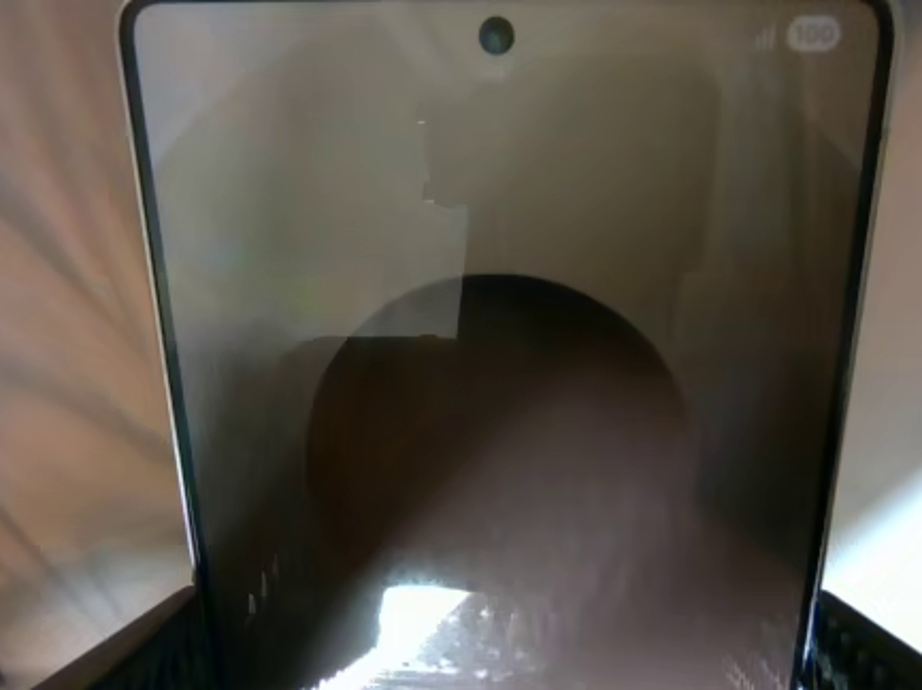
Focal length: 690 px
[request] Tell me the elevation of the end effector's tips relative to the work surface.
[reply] The tool tip's height over the work surface is 12 cm.
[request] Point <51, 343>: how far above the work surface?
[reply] Relative to the work surface, the height of point <51, 343> is 0 cm.
